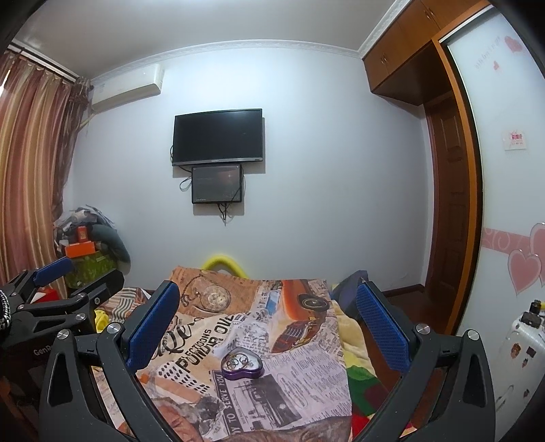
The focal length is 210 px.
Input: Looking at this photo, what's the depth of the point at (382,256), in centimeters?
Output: 174.1 centimeters.
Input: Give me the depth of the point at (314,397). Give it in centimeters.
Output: 31.6 centimeters.
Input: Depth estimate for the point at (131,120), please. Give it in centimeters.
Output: 150.1 centimeters.
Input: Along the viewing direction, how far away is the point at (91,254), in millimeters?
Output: 1250 millimeters.
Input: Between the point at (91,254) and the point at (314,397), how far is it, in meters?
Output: 1.769 meters.
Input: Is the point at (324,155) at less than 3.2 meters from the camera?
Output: Yes.
